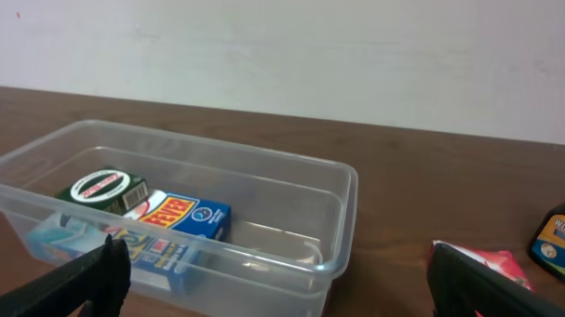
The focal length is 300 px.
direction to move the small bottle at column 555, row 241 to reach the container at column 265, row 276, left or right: left
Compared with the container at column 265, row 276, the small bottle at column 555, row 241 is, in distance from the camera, farther.
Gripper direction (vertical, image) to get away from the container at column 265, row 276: up.
